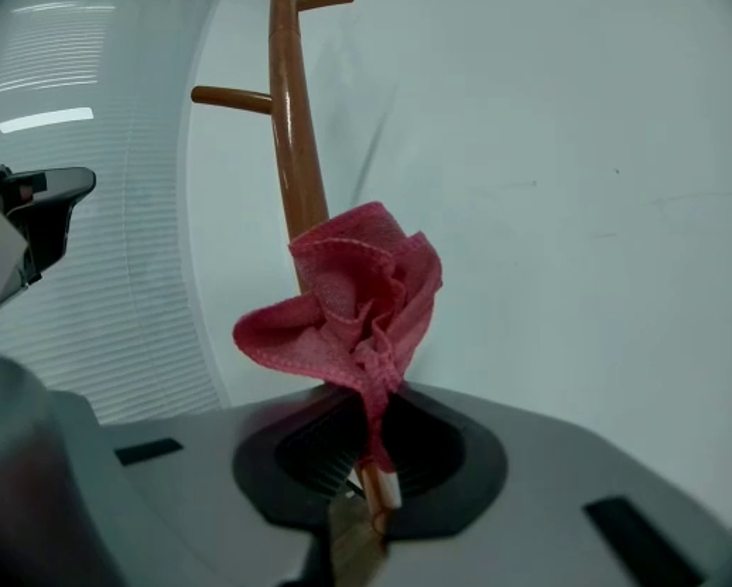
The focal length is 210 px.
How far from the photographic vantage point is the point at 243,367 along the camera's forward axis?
0.52m

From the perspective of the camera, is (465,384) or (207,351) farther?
(207,351)

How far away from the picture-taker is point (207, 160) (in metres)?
0.47

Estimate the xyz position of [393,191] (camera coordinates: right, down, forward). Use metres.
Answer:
(0.047, -0.175, 0.341)

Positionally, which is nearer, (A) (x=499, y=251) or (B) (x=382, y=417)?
(B) (x=382, y=417)

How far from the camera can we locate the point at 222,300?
51.9 centimetres

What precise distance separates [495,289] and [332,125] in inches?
18.60

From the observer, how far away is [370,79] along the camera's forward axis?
0.986 feet

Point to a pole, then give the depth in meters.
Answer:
[294,129], 0.129 meters

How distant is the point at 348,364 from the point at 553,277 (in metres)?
0.27

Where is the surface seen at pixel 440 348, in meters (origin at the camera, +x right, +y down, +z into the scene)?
(0.126, 0.096, 0.350)

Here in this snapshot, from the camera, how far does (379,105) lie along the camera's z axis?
30.8 centimetres

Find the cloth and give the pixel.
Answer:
[355, 307]

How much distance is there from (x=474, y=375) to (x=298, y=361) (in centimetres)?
31.6

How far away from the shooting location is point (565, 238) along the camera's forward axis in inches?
7.40

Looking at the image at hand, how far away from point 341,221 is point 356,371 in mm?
75

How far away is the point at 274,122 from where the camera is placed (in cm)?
12.9

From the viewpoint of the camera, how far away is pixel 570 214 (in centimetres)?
17.7

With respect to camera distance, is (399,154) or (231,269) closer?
(399,154)
